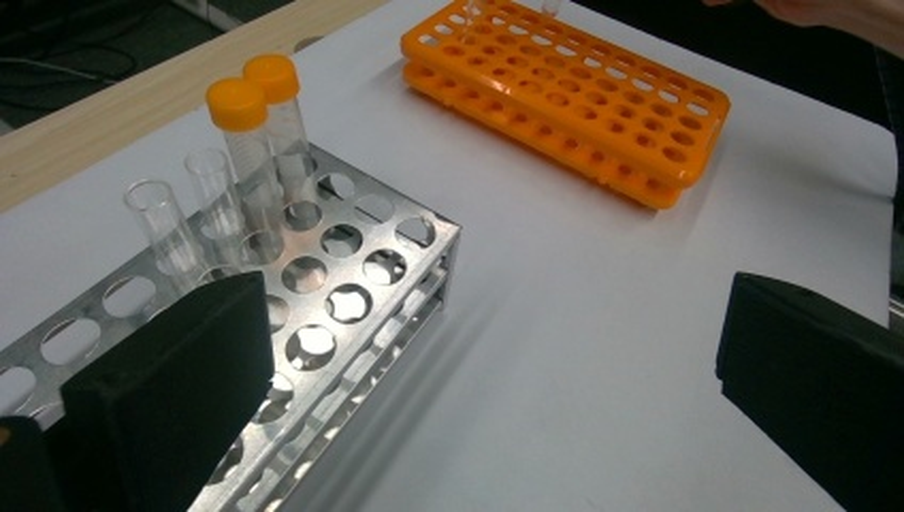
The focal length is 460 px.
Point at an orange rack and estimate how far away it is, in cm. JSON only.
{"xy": [593, 105], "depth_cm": 33.6}
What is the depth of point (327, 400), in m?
0.191
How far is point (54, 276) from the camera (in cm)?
25.8
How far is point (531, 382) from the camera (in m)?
0.257
